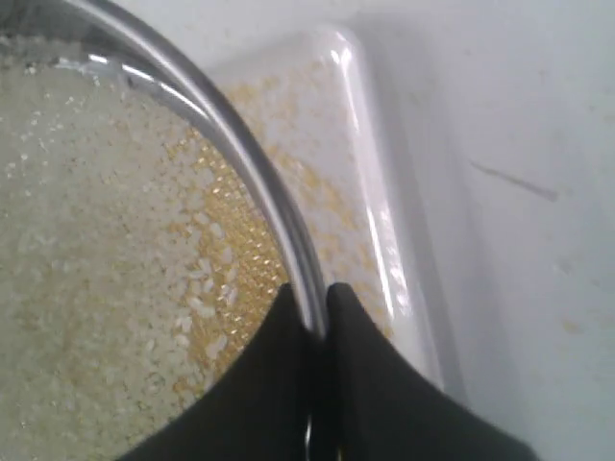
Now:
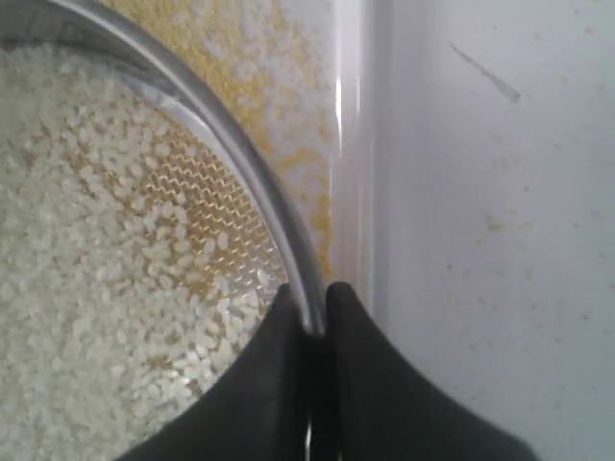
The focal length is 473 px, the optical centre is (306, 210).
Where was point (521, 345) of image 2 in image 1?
out of view
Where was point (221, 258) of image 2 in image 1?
hidden
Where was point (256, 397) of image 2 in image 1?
on the gripper
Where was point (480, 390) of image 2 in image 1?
out of view
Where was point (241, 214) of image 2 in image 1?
hidden
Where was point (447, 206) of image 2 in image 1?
[513, 318]
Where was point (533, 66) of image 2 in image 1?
[562, 163]
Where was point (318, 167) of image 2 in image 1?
[371, 301]
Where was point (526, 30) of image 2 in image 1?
[543, 132]
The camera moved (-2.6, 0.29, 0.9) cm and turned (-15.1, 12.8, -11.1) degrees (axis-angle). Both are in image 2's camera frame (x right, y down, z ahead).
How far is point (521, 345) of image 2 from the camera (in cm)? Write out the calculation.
In image 1: out of view, so can't triangulate
Estimated depth ≈ 19.4 cm
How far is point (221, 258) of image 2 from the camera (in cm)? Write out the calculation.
In image 1: hidden, so can't triangulate
Estimated depth ≈ 14.8 cm
